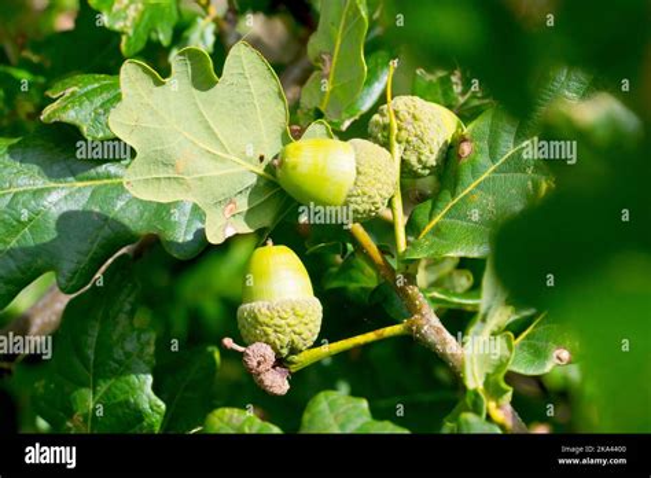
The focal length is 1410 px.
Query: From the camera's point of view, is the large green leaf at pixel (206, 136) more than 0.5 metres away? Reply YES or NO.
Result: NO
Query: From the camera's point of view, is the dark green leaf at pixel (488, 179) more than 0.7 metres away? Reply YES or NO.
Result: NO
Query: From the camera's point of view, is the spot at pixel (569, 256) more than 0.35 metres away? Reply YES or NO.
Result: NO
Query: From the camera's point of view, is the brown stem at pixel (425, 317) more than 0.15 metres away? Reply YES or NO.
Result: YES
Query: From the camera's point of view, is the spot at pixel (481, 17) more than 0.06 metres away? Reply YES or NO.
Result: YES
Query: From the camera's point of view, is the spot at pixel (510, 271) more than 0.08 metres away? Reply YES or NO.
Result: YES
